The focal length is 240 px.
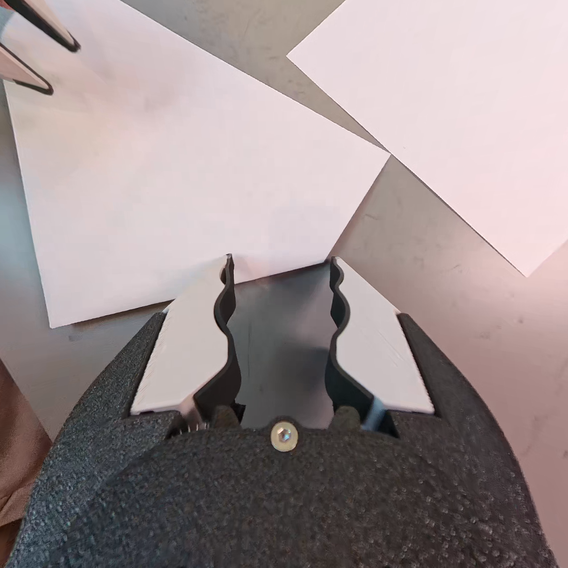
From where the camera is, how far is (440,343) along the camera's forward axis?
0.483 ft

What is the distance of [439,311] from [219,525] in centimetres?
15.5

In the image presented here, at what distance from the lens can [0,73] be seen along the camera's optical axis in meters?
0.13

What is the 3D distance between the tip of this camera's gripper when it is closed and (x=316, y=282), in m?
0.03

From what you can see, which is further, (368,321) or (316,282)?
(316,282)

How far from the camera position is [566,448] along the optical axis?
0.450 ft

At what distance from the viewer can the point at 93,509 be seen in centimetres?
4.2

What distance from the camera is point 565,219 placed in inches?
5.81

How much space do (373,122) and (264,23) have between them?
0.358 ft

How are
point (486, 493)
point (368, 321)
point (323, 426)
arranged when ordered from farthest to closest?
point (323, 426) > point (368, 321) > point (486, 493)

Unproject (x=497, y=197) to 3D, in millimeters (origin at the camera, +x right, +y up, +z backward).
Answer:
(136, 55, -152)

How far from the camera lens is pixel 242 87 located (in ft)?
0.56

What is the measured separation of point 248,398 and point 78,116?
0.778 feet

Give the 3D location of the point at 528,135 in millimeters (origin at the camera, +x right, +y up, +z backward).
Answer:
(157, 96, -153)

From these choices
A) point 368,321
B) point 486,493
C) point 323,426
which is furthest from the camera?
point 323,426

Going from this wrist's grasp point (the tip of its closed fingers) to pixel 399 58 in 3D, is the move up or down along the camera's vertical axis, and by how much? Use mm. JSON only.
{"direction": "up", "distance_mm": 141}

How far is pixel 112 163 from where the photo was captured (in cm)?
17.2

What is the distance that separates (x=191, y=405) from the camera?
0.06 metres

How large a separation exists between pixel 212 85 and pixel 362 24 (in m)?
0.11

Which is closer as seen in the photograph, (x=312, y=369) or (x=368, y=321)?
(x=368, y=321)

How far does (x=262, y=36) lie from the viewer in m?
0.17

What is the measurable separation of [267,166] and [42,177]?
165 mm

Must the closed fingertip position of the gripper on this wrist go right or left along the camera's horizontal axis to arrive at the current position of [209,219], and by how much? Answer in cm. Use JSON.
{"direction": "left", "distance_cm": 5.1}

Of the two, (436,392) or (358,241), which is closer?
(436,392)

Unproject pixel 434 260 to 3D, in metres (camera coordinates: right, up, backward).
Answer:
(0.095, 0.015, -0.151)

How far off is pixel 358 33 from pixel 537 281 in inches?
8.02

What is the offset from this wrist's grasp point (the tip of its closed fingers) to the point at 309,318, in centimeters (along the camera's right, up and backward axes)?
(1.7, -3.7, -0.1)
